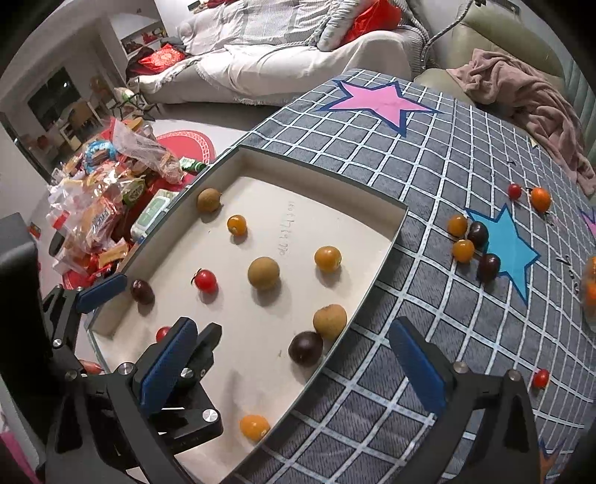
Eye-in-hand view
From the camera's view, which way should the tan round fruit @ (330, 319) not be slid if it is meant to get closer to the red tomato @ (205, 281) sideways: right or left? Right
Looking through the camera, which side of the red tomato @ (205, 281) does the tan round fruit @ (330, 319) sit on, right or left? Right
